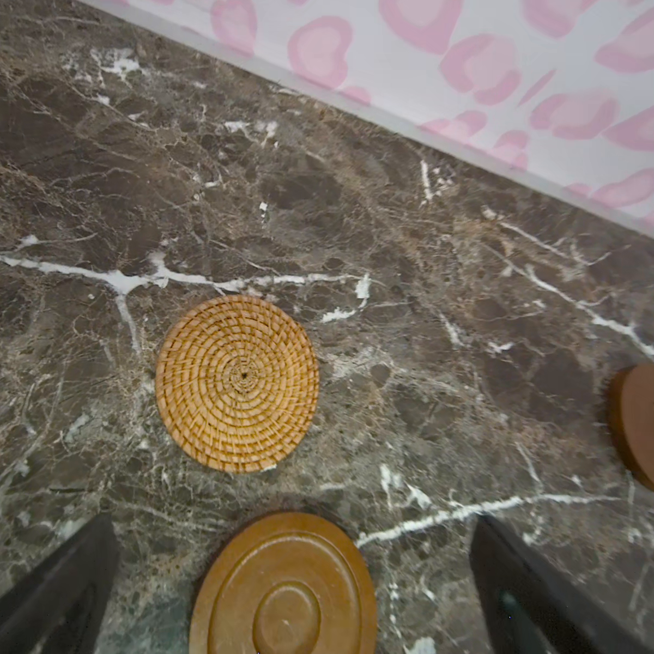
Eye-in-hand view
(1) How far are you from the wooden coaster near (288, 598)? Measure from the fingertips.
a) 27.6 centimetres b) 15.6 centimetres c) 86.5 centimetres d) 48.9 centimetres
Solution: b) 15.6 centimetres
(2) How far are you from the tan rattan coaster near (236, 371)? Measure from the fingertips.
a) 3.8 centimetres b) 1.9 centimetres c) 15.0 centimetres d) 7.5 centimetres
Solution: c) 15.0 centimetres
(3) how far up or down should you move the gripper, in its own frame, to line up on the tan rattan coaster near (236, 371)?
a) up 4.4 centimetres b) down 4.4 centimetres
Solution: b) down 4.4 centimetres
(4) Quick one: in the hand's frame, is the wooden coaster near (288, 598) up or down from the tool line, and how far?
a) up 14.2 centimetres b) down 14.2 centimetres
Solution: b) down 14.2 centimetres
